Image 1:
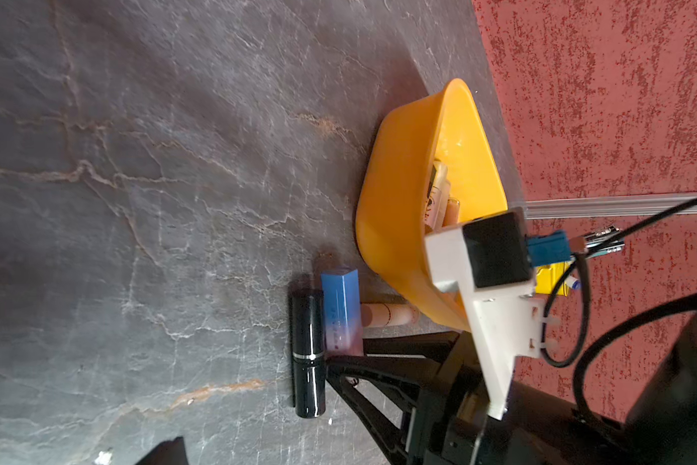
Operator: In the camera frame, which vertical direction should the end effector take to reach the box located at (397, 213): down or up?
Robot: up
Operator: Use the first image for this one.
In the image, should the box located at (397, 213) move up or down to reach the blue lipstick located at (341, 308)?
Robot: down
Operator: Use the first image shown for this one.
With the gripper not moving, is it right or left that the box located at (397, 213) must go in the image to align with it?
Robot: left
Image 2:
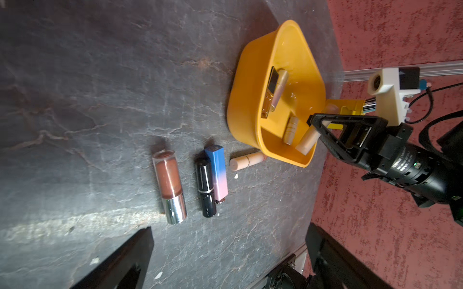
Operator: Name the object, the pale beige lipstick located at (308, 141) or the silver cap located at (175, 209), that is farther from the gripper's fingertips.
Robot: the pale beige lipstick
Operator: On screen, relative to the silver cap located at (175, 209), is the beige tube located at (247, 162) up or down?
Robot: up
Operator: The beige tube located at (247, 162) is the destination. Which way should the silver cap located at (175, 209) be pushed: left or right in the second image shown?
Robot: right
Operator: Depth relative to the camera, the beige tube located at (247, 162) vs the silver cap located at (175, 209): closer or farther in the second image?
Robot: farther
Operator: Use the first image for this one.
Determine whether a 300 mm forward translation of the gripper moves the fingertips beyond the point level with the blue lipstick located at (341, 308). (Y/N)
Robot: Y
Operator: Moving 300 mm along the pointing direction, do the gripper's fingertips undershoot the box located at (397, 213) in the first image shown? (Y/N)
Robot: N
